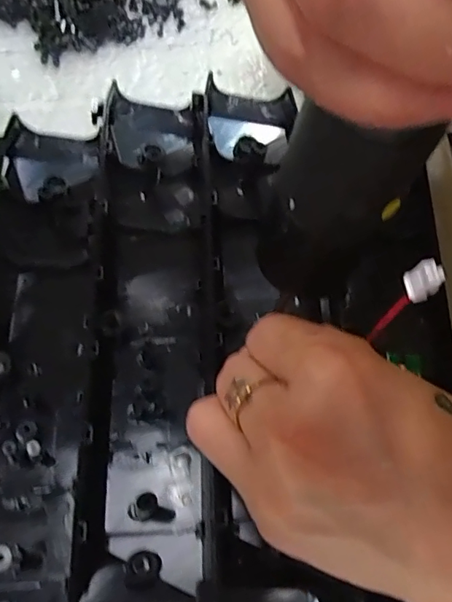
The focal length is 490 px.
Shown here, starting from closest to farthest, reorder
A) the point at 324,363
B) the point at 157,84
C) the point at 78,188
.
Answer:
the point at 324,363, the point at 78,188, the point at 157,84

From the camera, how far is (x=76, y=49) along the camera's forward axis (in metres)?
0.344

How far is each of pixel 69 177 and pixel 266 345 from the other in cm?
18.0

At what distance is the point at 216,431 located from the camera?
5.99 inches

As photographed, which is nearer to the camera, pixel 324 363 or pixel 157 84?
pixel 324 363

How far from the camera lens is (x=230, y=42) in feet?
1.125

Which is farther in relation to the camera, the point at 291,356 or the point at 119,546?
the point at 119,546

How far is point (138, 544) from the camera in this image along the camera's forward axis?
0.614 ft

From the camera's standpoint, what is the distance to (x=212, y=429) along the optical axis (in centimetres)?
15.4

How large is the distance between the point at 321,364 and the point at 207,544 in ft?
0.340

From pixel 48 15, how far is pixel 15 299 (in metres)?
0.195

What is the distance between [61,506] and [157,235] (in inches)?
5.43

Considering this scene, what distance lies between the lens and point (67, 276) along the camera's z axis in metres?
0.255

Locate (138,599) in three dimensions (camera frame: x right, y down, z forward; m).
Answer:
(-0.034, 0.114, 0.173)

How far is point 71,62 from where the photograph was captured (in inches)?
13.44

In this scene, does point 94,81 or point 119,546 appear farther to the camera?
point 94,81

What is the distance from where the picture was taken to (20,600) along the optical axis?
0.179 meters

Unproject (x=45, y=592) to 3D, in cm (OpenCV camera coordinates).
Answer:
(-7.0, 11.3, 17.8)

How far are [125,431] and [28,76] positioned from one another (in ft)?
0.783

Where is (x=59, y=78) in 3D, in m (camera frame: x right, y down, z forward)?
(-0.099, -0.129, 0.338)

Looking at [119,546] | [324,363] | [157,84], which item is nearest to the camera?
[324,363]

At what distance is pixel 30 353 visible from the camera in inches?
9.43

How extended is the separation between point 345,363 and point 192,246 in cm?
14.8
